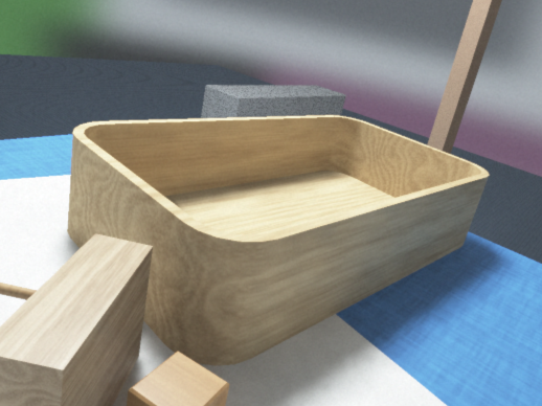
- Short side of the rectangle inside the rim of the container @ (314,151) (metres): 0.17
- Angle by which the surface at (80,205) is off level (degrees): 90
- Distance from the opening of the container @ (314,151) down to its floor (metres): 0.07
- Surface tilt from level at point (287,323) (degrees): 90
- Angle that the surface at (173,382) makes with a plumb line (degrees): 90
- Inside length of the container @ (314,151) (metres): 0.32
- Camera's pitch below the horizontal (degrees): 23
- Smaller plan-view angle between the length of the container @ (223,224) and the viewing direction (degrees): 42
